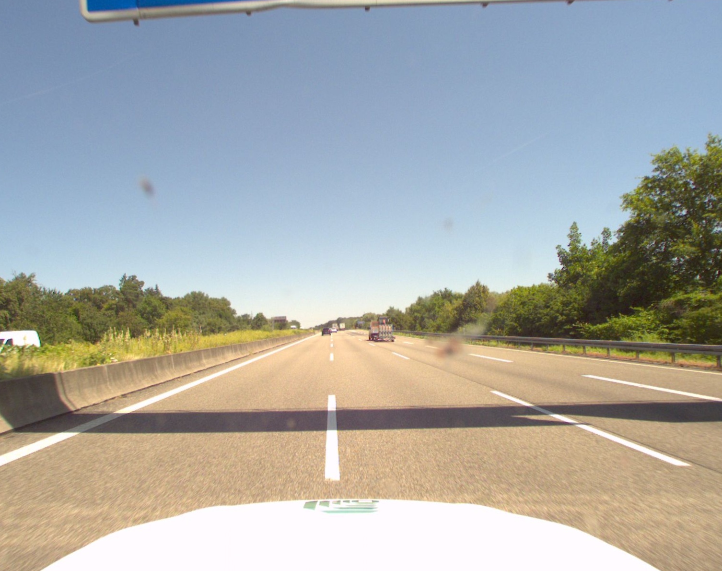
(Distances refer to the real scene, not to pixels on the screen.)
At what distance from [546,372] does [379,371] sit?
17.8 ft

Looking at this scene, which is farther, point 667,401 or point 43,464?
point 667,401

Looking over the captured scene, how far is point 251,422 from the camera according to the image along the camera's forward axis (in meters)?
7.45

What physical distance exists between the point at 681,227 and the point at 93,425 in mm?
28385

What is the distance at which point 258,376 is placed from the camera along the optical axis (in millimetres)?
14880

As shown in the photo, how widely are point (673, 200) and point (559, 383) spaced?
20957 mm

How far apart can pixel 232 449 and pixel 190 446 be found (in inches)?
25.0

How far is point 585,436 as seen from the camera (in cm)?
630

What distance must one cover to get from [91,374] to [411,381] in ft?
26.4

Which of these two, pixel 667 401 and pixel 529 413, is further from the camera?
pixel 667 401

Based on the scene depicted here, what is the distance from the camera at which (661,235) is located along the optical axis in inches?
1048

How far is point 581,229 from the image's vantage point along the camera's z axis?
3502cm

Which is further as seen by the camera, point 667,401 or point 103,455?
point 667,401

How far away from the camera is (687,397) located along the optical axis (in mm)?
9625

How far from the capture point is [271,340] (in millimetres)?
38753

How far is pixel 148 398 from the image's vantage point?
1007cm

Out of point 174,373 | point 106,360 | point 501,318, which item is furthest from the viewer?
point 501,318

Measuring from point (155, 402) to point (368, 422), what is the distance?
5071 mm

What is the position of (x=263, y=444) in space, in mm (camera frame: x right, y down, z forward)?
(-1321, 2118, 6026)

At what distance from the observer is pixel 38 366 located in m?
8.07

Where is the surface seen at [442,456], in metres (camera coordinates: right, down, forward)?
(0.94, 2.00, 5.40)

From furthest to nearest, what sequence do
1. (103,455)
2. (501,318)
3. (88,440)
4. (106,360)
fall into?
(501,318), (106,360), (88,440), (103,455)

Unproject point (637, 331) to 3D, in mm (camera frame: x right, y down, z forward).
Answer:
(13667, 2371, 23853)
